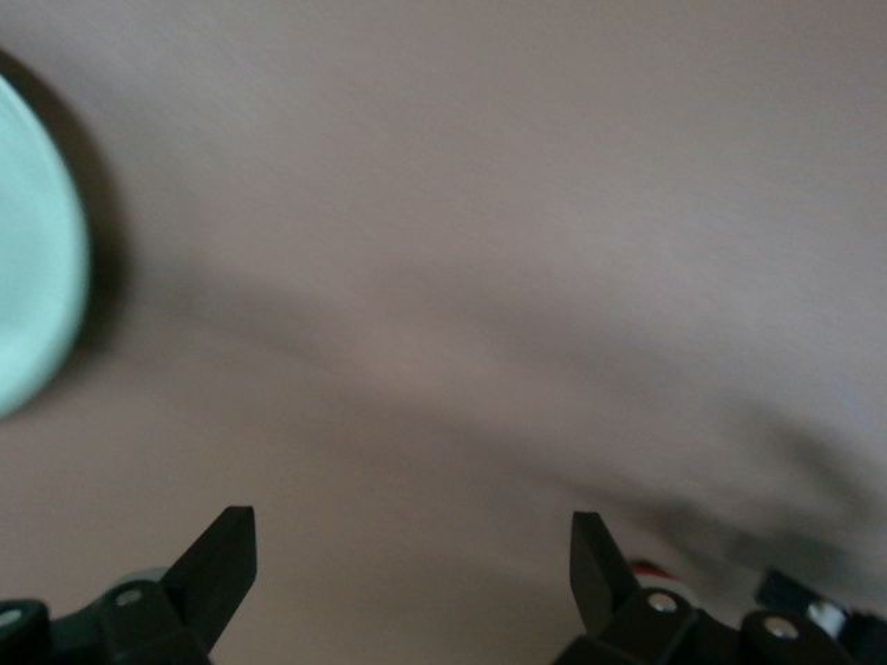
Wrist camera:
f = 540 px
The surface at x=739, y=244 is 0.000 m above the table.
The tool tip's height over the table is 0.139 m.
